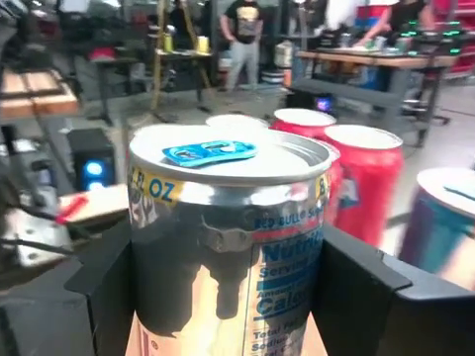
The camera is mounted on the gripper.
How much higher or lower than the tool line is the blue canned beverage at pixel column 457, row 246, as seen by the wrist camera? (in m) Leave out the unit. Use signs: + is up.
-0.022

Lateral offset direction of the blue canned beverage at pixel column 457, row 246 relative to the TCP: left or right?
right

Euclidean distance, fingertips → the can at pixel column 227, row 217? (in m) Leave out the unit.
0.046

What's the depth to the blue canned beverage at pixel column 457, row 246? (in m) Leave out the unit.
0.138

